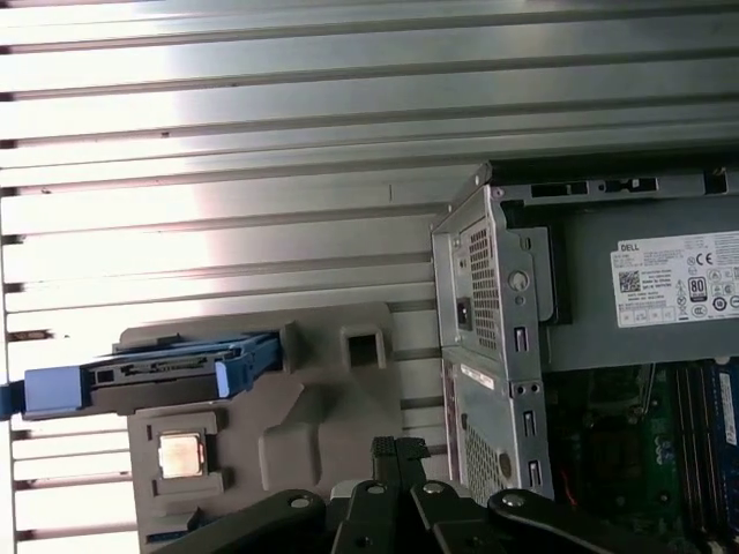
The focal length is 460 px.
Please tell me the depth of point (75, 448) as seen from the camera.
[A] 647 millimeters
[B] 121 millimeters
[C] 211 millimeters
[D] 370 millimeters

[D]

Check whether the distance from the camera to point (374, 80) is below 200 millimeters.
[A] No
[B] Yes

[A]

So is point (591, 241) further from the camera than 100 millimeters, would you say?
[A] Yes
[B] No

[A]

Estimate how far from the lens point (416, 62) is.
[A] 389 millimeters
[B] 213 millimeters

[A]

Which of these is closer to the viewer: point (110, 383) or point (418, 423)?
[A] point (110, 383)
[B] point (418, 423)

[A]

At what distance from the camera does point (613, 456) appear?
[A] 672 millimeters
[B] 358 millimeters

[B]

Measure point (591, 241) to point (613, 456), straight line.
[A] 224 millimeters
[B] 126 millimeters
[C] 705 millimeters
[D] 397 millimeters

[A]

